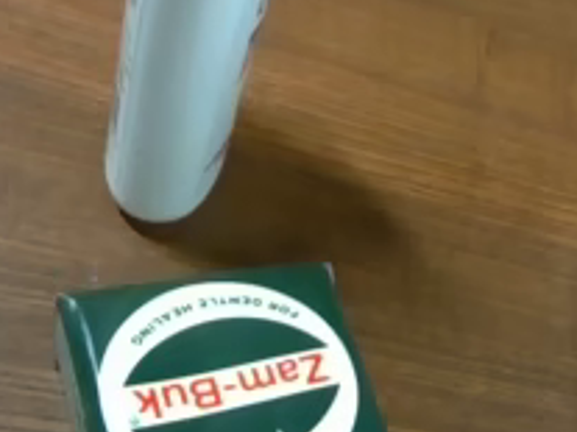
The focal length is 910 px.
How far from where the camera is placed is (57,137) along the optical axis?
270mm

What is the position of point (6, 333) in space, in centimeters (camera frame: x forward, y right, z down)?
(22.7, -6.5, 2.8)

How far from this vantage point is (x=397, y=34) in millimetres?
340

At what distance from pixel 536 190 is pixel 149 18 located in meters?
0.153

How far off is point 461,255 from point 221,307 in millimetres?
97

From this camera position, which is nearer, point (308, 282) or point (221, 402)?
point (221, 402)

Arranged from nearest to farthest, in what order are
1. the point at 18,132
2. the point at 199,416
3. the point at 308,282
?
the point at 199,416 → the point at 308,282 → the point at 18,132

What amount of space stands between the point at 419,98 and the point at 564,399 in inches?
4.77

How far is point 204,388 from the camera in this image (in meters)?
0.195

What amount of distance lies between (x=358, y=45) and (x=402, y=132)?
0.041 meters

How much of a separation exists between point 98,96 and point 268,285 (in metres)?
0.099

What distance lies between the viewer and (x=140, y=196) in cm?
24.9

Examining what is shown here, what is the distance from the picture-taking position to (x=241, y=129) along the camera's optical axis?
0.290 meters

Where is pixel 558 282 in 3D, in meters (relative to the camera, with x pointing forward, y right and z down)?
(0.279, 0.086, 0.021)

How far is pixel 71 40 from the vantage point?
0.297 metres

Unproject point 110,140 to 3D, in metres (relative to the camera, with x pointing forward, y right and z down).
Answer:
(0.247, -0.044, -0.018)

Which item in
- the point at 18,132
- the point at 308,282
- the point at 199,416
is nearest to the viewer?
the point at 199,416

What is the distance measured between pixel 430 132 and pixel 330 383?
0.133m

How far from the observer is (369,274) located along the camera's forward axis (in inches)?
10.38

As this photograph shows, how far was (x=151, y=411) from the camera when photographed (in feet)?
0.624

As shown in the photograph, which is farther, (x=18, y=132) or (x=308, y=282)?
(x=18, y=132)

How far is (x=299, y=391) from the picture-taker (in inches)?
7.82
